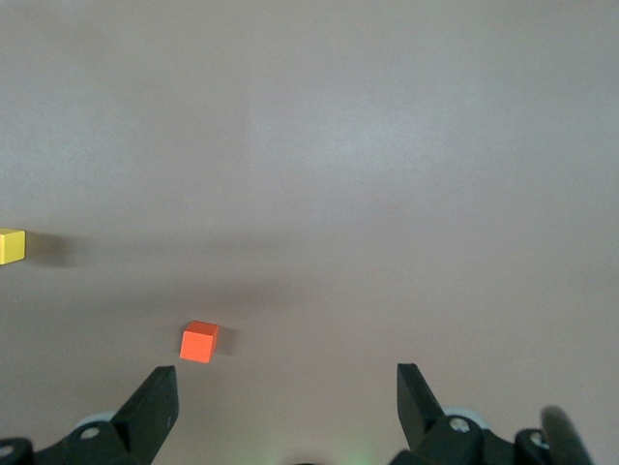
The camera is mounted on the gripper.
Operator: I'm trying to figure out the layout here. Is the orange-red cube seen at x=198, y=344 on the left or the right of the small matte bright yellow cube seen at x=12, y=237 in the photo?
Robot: right
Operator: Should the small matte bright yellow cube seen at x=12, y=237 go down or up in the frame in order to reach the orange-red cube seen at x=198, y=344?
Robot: down
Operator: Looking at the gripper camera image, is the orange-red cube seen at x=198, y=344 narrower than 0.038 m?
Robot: no
